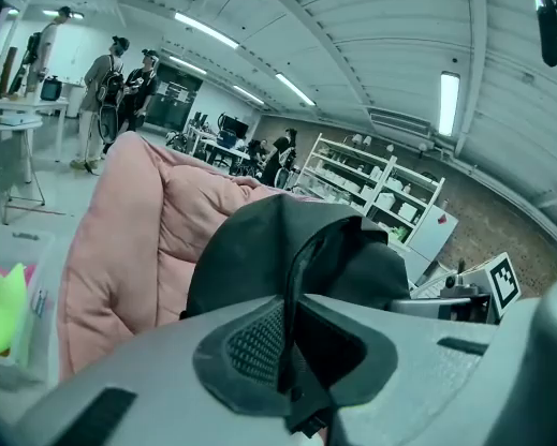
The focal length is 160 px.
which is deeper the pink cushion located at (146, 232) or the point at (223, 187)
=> The point at (223, 187)
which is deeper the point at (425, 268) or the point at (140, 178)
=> The point at (425, 268)
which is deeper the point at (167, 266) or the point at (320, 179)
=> The point at (320, 179)
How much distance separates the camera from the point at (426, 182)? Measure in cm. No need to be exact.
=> 225 cm
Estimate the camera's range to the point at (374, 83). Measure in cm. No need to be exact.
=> 201 cm
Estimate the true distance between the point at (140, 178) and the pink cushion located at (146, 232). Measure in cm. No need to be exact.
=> 11 cm
